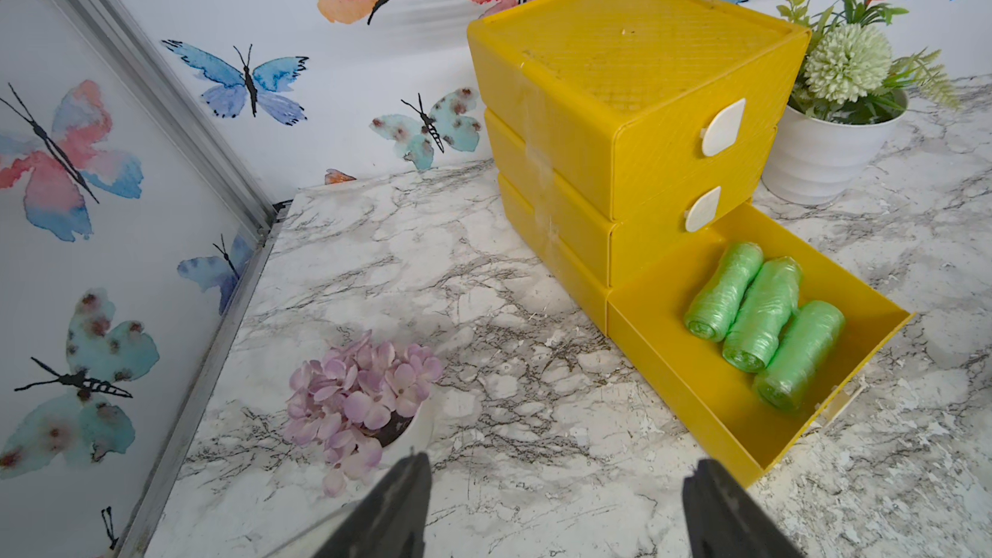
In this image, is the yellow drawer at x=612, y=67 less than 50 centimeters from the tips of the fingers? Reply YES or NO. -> YES
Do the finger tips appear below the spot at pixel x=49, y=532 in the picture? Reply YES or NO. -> NO
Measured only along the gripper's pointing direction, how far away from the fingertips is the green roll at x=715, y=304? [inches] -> 9.5 inches
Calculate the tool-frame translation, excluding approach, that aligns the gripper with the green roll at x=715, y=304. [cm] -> 14.9 centimeters to the right / 12.3 centimeters down
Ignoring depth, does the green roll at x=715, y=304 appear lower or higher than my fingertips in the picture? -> higher
